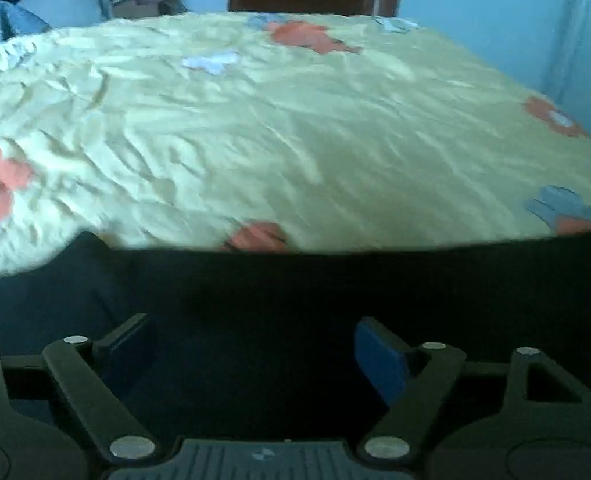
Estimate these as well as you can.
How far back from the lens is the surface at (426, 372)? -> roughly 8.8 centimetres
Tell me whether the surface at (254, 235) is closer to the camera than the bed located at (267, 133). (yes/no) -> yes
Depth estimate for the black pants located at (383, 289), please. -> roughly 21.3 centimetres
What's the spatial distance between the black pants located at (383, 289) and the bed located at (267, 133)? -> roughly 16.4 centimetres
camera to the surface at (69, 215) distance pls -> roughly 23.5 centimetres
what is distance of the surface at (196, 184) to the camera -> roughly 26.7 centimetres
